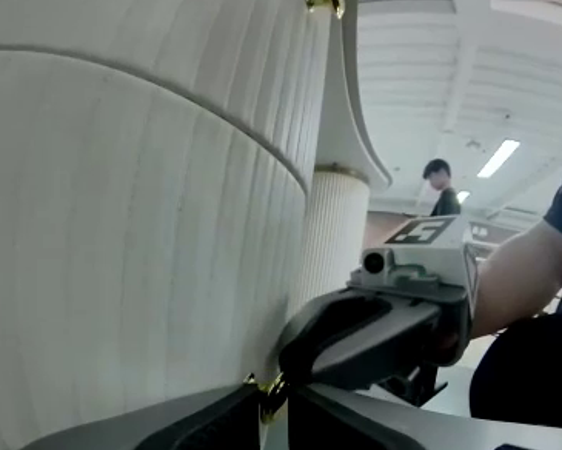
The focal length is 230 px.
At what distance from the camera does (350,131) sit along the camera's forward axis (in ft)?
1.729

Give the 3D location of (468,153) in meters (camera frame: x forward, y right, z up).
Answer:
(2.864, 2.647, 1.120)

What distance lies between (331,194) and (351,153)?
15.1 centimetres

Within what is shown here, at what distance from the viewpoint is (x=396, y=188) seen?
4855mm

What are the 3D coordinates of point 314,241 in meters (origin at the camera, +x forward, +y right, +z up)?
(0.727, 0.106, -0.049)

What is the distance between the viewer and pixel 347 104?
434 millimetres

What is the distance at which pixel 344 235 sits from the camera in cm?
72.6

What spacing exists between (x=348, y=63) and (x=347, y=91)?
6.0 cm

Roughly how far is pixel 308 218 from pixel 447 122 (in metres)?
2.950

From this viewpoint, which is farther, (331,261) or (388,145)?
(388,145)

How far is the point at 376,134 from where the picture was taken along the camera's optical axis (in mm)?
3338

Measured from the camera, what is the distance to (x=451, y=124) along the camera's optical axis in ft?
8.099

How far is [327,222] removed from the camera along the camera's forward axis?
2.384 feet

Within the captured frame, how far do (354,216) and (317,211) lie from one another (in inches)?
4.99

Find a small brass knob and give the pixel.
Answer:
(267, 392)

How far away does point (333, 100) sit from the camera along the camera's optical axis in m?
0.432

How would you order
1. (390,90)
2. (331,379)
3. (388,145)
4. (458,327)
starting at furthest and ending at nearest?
(388,145) > (390,90) > (458,327) > (331,379)

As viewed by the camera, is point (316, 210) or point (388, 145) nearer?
point (316, 210)
